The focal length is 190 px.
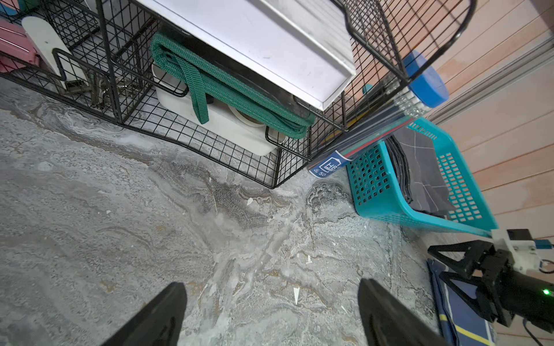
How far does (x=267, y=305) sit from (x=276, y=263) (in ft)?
0.151

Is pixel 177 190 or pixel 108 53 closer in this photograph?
pixel 108 53

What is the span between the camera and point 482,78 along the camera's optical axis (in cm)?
56.5

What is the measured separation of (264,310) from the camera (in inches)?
9.05

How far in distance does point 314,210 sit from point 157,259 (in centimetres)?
22.9

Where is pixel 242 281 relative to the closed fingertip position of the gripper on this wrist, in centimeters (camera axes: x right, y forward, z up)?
(-3.7, 13.6, -6.8)

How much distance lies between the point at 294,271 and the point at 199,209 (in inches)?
5.92

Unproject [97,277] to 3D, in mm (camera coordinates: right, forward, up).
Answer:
(-161, 177, -87)

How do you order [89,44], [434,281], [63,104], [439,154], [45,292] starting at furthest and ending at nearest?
[439,154] > [434,281] > [89,44] > [63,104] > [45,292]

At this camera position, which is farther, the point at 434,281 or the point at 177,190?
the point at 434,281

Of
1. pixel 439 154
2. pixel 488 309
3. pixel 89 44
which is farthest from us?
pixel 439 154

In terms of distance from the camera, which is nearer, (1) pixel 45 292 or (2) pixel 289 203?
(1) pixel 45 292

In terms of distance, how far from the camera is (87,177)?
203 millimetres

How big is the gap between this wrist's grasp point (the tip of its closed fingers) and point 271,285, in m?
0.170

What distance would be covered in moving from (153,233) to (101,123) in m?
0.140

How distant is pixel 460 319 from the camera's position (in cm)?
37.8

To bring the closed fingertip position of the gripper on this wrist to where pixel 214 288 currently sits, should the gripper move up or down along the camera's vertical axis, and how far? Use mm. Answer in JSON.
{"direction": "down", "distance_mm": 67}

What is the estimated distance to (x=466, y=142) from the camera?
598mm

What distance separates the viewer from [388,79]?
230mm

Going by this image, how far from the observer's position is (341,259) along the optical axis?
312 millimetres

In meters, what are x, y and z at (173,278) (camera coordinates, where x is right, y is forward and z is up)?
(-0.104, 0.203, -0.100)

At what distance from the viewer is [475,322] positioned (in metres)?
0.391

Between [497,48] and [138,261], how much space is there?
0.867m

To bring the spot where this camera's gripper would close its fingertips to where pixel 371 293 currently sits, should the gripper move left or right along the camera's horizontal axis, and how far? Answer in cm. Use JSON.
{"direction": "right", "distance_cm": 4.2}

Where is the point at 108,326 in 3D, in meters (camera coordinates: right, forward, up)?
(-0.143, 0.168, -0.123)

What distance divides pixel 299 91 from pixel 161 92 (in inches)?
6.84

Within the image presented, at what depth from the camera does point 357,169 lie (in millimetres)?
375
